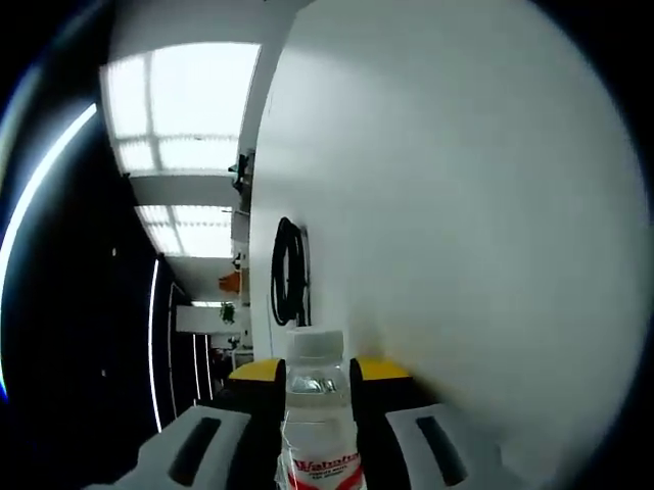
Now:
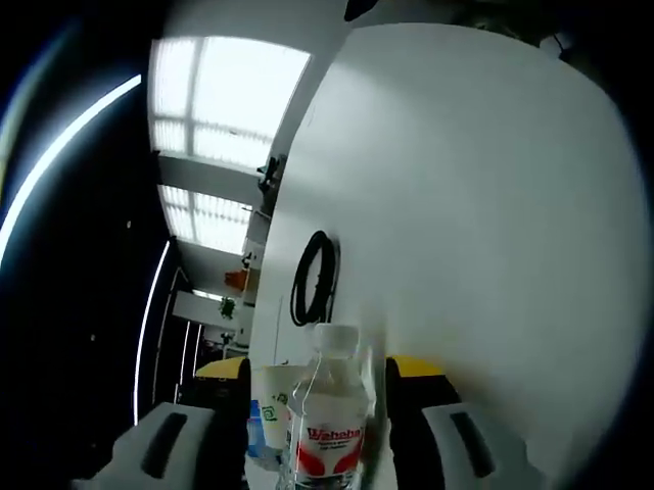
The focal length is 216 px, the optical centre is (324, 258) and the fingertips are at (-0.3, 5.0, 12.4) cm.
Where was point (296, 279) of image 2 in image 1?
[273, 273]
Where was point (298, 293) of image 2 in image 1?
[277, 288]
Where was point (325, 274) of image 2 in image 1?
[295, 263]
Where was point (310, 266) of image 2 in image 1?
[284, 258]
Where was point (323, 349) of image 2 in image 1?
[293, 358]
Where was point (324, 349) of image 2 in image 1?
[294, 358]
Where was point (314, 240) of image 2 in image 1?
[281, 229]
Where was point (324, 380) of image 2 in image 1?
[302, 395]
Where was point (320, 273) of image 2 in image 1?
[289, 264]
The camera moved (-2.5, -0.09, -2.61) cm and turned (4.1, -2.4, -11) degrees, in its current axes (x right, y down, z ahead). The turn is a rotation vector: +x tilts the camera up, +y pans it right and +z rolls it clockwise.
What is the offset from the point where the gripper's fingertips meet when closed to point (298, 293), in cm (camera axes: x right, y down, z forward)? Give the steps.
Match in image 1: (277, 288)
Lens distortion: too large to triangulate
Depth ≈ 34.8 cm
Right of the camera = (x - centre x) * depth / focal length = (298 - 324) * 34.8 / 216 = -4.2 cm
Down from the camera = (y - centre y) * depth / focal length = (293 - 258) * 34.8 / 216 = 5.6 cm
Offset = (right, down, depth) - fingertips = (-4.2, 5.6, 34.8) - (-0.3, 5.0, 12.4) = (-3.9, 0.6, 22.4) cm
Is that point where the fingertips would close? no
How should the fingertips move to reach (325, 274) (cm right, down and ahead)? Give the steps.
Match in image 1: (295, 263)
Lens distortion: small
Without the rotation = (295, 263) rotated by (-4.1, 2.4, 11) degrees = (302, 274)
Shift in x = 302 - 325 = -23 px
Pixels from centre = 302 - 324 = -22 px
Depth = (focal length * move right - pixels from centre * move ahead) / shift = (216 * (-2.5) - (-22) * (-2.61)) / (-23) = (-540 - 57.42) / (-23) = -597.42 / (-23) = 26.0 cm
Right of the camera = (x - centre x) * depth / focal length = (325 - 324) * 26.0 / 216 = 0.1 cm
Down from the camera = (y - centre y) * depth / focal length = (274 - 258) * 26.0 / 216 = 1.9 cm
Offset = (right, down, depth) - fingertips = (0.1, 1.9, 26.0) - (-0.3, 5.0, 12.4) = (0.4, -3.1, 13.6) cm
Is that point where the fingertips would close? no
